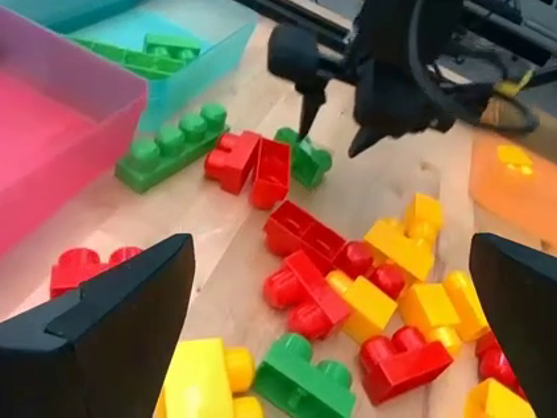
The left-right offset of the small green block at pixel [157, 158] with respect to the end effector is 0.128 meters to the left.
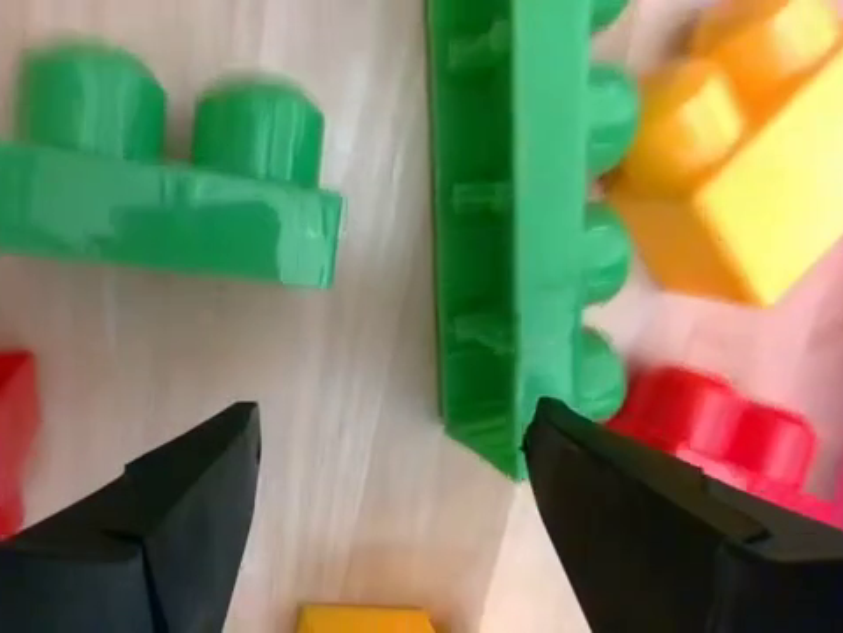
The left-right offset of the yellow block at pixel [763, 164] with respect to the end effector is 0.088 meters to the right.
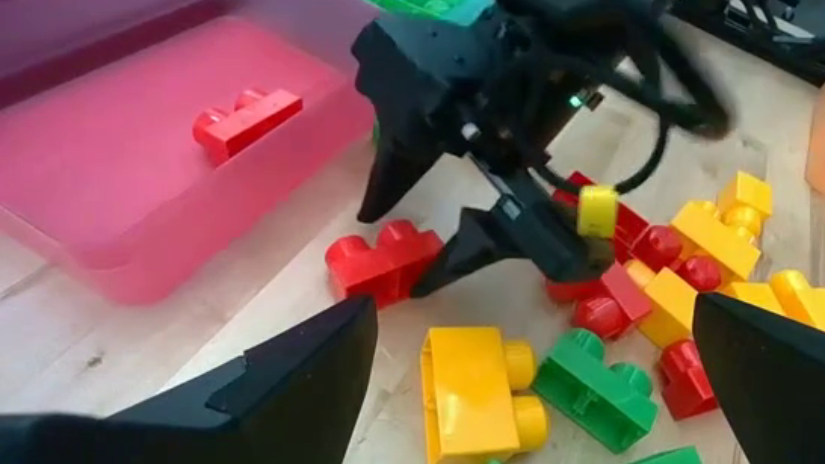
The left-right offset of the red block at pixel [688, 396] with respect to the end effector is 0.107 meters to the right.
